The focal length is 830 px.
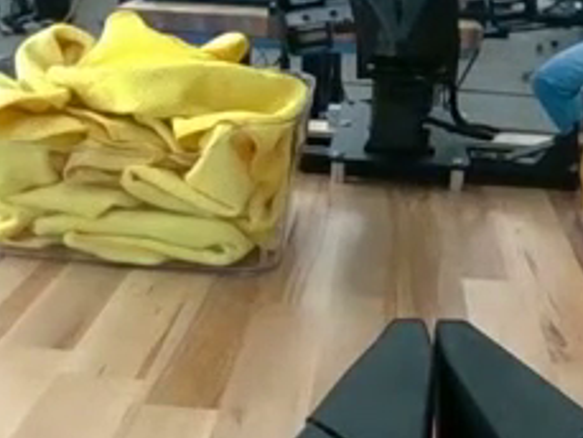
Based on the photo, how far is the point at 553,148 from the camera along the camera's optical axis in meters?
0.735

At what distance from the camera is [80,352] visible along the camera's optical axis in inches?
18.28

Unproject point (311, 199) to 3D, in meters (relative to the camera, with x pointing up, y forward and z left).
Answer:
(0.016, 0.702, -0.019)

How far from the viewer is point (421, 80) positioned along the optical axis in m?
0.727

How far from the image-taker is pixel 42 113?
0.552 m

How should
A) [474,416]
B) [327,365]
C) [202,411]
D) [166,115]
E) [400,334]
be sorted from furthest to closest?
[166,115]
[327,365]
[202,411]
[400,334]
[474,416]

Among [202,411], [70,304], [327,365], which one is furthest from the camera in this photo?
[70,304]

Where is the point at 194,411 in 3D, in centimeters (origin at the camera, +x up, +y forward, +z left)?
(-9.5, 41.3, 4.7)

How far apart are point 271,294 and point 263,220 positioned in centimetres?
6.2

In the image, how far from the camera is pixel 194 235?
0.562m

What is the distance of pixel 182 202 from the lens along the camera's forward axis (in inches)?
21.77

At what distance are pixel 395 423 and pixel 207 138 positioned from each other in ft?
1.585

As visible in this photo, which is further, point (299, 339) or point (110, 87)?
point (110, 87)

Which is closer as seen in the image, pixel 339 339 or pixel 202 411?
pixel 202 411

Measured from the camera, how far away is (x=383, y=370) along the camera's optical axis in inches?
3.40

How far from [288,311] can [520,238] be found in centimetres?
22.0

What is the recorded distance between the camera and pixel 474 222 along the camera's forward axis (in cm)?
65.9

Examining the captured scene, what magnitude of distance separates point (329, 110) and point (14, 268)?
15.17 inches

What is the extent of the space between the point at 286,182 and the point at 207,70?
0.095 m

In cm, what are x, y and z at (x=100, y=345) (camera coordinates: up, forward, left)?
(-7.1, 47.3, 10.6)

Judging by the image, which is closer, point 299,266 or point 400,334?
point 400,334

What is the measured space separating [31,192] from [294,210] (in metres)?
0.208

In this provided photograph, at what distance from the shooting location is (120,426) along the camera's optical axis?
402mm
